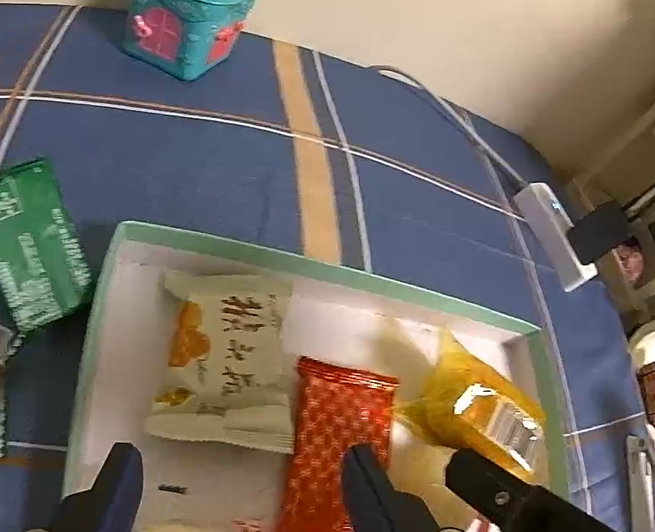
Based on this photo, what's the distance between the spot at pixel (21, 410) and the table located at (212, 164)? 18.8cm
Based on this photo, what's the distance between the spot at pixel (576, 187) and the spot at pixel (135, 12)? 62.2cm
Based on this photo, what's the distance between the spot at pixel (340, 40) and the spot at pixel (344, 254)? 27.3cm
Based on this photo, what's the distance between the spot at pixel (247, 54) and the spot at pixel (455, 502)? 38.1cm
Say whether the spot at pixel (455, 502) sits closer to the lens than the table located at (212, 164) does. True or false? true
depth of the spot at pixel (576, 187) 62.1cm
